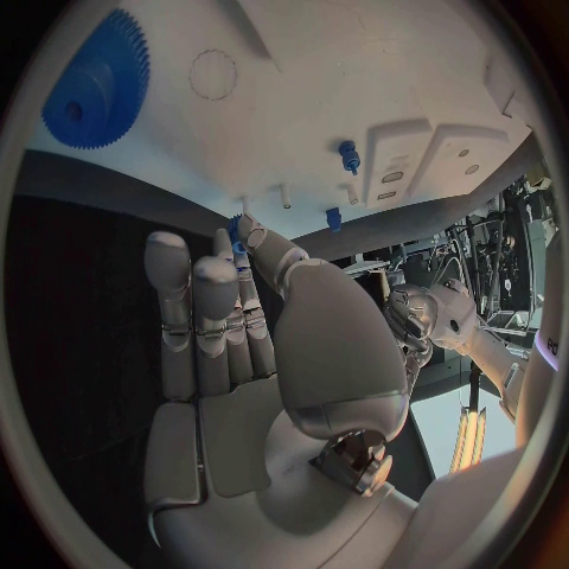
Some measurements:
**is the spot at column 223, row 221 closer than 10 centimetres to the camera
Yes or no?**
No

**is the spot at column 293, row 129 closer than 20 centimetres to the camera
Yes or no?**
Yes

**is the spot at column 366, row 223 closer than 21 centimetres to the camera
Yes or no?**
No

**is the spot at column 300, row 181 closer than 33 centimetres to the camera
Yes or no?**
Yes

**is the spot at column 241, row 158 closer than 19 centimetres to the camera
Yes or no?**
Yes

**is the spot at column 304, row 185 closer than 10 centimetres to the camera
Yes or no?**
No

